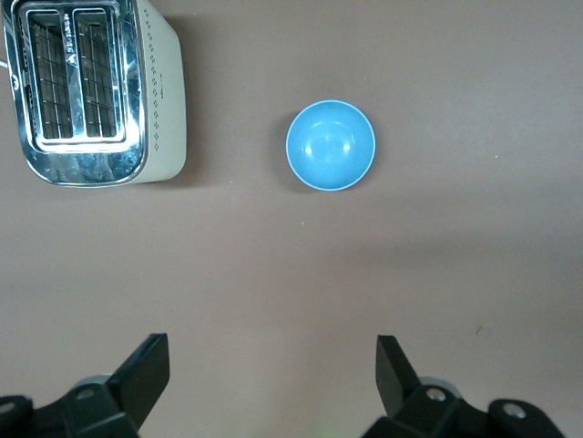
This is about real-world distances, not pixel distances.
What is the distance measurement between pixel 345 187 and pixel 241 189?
17.5cm

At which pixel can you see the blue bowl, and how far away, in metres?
(330, 146), 0.563 metres

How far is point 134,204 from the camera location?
23.51 inches

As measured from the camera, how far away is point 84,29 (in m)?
0.420

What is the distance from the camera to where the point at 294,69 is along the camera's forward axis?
569 millimetres

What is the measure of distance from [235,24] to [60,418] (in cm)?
59.2

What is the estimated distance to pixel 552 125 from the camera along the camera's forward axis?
575 mm

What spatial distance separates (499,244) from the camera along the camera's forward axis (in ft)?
1.977

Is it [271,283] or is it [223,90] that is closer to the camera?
[223,90]

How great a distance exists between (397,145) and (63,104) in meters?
0.485

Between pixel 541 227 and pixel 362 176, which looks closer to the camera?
pixel 362 176

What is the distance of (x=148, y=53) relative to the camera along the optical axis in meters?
0.426

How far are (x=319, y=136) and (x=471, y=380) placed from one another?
0.514 m

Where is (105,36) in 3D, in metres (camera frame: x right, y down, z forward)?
(-0.240, -0.235, 0.443)

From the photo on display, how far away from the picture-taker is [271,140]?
1.918ft

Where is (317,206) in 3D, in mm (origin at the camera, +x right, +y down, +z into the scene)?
(39, -27, 599)

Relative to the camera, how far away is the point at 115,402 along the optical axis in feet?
0.351

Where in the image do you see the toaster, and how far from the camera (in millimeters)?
(86, 86), 431 millimeters

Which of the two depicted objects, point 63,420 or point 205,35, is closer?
point 63,420
